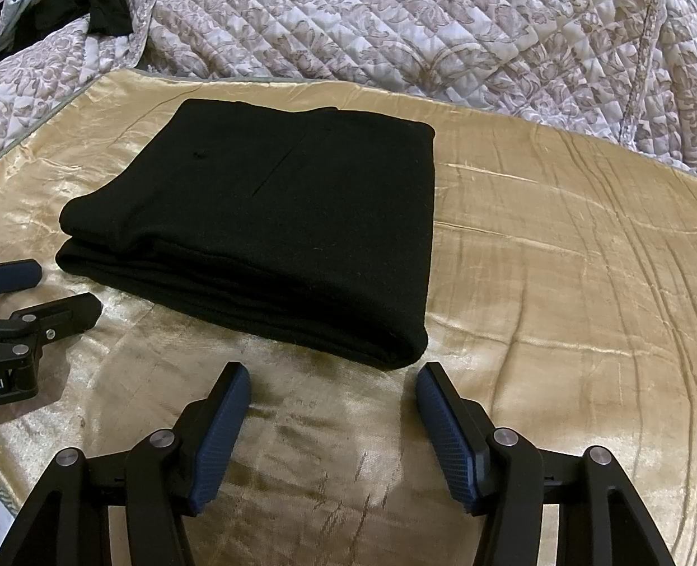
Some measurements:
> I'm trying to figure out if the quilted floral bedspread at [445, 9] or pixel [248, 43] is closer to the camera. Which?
the quilted floral bedspread at [445, 9]
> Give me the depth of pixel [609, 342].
about 12.1 cm
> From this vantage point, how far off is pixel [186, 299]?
about 13.2 cm
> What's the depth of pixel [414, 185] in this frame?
about 15.6 cm
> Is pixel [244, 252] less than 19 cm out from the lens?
yes
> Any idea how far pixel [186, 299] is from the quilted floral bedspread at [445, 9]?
about 42.2 cm
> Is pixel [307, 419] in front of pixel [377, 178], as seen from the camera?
yes
